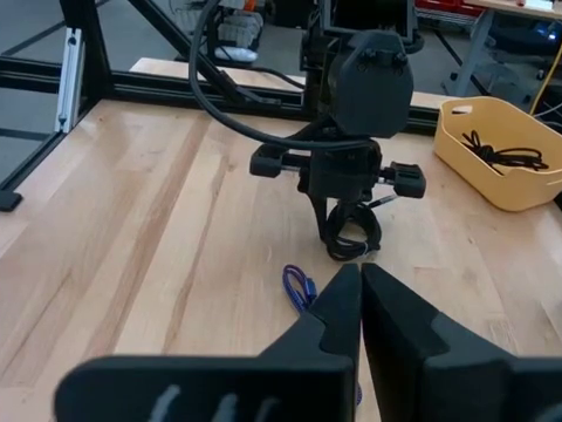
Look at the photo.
Looking at the picture, what's the actual width of the yellow bin located at (521, 189)? -> Approximately 20.0 centimetres.
What's the camera depth reading for the yellow bin located at (521, 189)? -> Approximately 48.8 centimetres.
